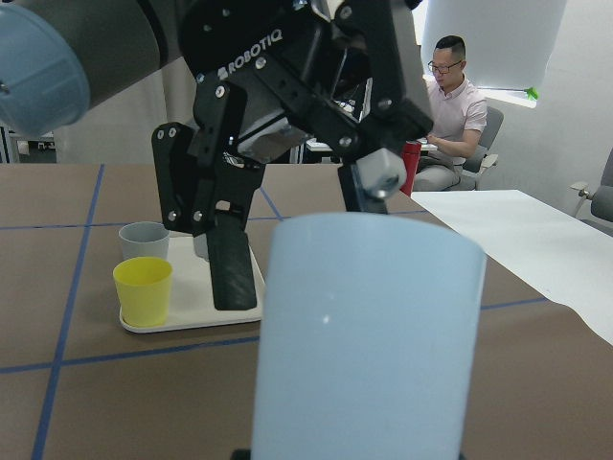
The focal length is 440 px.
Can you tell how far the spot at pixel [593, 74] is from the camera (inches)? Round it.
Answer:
around 104in
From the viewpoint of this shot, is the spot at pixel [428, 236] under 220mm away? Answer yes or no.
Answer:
yes
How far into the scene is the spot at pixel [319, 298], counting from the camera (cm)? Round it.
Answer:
around 12cm
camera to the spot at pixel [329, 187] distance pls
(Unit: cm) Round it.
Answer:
around 125cm
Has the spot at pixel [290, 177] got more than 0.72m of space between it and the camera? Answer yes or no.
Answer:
yes
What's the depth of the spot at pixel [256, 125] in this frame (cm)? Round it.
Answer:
around 22cm
